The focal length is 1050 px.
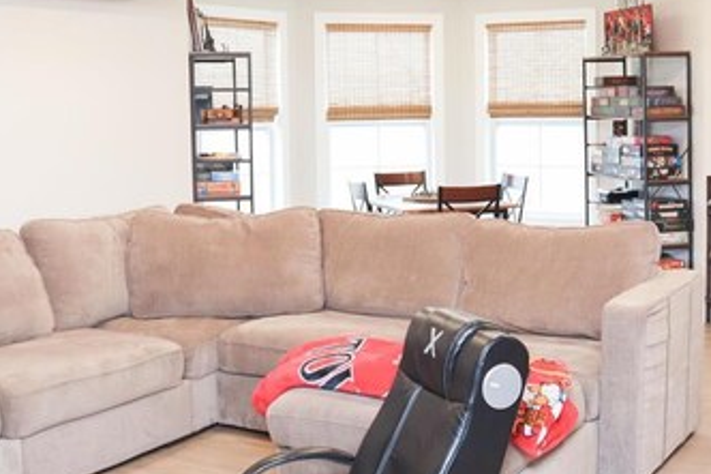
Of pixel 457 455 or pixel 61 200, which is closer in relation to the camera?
pixel 457 455

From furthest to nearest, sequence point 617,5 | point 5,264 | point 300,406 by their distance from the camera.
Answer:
point 617,5
point 5,264
point 300,406

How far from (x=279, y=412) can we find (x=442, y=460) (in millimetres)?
1027

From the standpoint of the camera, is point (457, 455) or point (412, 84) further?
point (412, 84)

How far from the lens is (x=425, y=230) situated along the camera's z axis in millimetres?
4925

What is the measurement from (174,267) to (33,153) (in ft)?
3.36

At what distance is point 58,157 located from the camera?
5752 mm

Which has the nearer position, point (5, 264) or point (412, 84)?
point (5, 264)

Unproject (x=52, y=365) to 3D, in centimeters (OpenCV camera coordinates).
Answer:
(-118, 50, 431)

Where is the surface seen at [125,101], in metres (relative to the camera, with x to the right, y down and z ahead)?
(-1.29, -0.77, 6.09)

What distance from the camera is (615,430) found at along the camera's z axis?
12.9 feet

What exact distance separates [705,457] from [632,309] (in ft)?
3.02

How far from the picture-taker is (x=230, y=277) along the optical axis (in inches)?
206

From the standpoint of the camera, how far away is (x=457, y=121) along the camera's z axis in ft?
29.4

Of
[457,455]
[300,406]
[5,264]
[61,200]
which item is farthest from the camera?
[61,200]

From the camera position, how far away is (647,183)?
22.9 feet

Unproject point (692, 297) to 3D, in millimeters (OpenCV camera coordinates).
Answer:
(1434, 259, 4356)

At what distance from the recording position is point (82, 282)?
201 inches

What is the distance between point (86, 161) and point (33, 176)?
1.13 ft

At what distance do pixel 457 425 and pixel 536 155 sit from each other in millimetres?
6027

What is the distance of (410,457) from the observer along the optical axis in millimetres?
3082

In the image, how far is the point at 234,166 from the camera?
22.1 ft

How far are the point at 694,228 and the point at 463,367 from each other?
451 cm
